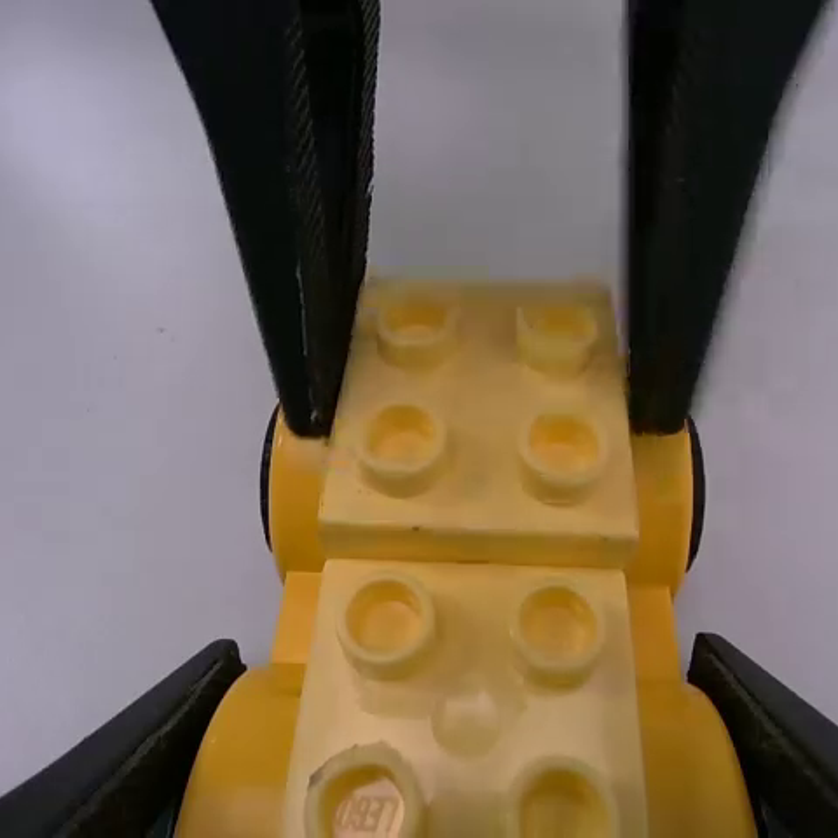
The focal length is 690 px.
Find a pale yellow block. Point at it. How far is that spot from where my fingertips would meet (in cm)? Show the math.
Where the fingertips would meet: at (468, 678), depth ~ 9.5 cm
Pale yellow block: at (447, 688), depth ~ 6.3 cm
Ahead = object depth - fingertip depth = 6.3 - 9.5 = -3.2 cm
Right of the fingertips ~ -0.2 cm
Down from the fingertips ~ -1.1 cm
Distance = sqrt(ahead**2 + right**2 + down**2) = sqrt((-3.2)**2 + (-0.2)**2 + (-1.1)**2) = 3.4 cm
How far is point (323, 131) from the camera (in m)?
0.088
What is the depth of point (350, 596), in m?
0.066
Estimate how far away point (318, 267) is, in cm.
7.0
